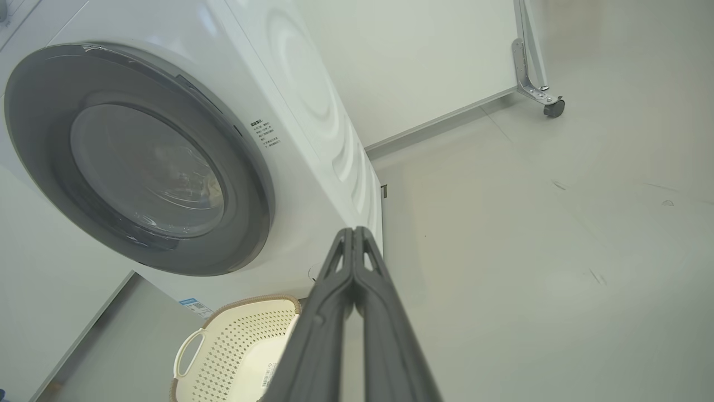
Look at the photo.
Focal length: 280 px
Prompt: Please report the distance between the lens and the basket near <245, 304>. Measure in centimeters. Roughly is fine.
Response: About 65 centimeters

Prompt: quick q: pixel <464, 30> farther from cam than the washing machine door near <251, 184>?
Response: Yes

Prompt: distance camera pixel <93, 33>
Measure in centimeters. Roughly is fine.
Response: About 36 centimeters

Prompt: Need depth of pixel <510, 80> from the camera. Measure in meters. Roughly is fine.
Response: About 1.02 meters

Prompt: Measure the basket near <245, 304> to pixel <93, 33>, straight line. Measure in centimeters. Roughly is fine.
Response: About 56 centimeters

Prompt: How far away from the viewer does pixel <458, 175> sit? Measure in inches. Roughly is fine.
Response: About 35 inches

